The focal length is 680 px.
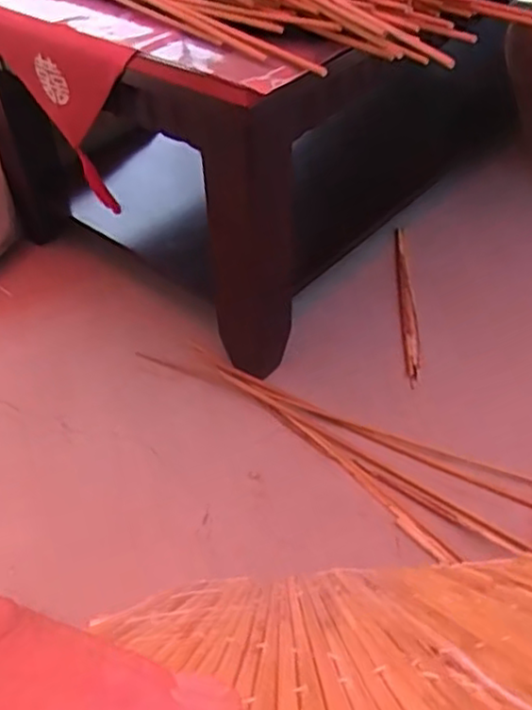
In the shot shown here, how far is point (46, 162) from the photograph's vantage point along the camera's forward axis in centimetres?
128.7

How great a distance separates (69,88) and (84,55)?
2.84 inches

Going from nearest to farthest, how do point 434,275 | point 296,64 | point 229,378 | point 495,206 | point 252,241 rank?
point 296,64 → point 252,241 → point 229,378 → point 434,275 → point 495,206

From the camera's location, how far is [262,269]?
1.014 m

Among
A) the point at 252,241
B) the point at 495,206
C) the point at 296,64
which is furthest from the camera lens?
the point at 495,206

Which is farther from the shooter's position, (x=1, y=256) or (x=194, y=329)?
(x=1, y=256)

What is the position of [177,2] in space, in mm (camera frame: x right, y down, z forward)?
(-120, -479, 901)

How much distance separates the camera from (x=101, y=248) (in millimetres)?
1245

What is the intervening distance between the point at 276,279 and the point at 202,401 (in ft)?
0.718

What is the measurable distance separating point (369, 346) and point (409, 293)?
0.141 metres

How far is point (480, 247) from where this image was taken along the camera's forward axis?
1.265 meters

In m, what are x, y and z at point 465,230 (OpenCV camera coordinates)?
(0.372, -0.234, 1.307)

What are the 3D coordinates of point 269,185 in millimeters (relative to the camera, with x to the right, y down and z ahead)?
(4, -230, 918)

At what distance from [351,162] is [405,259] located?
15.42 inches

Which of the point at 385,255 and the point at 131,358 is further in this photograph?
the point at 385,255

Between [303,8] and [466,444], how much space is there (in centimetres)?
61.7

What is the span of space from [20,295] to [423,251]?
0.743 m

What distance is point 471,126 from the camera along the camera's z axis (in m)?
1.508

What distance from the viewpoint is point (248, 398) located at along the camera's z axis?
105.0cm

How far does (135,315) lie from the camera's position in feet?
3.826

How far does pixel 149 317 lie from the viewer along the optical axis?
115.9 centimetres

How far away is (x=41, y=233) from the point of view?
1.395 meters

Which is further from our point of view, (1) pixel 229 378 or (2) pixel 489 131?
(2) pixel 489 131
